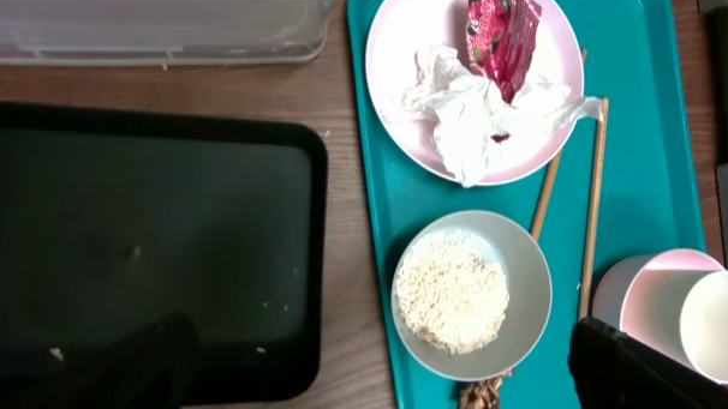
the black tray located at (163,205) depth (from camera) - 28.0 cm.
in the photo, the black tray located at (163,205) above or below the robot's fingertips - Above.
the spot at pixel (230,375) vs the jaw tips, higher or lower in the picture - Lower.
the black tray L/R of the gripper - Left.
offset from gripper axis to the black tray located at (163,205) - Left 16.0 cm, down 5.9 cm.
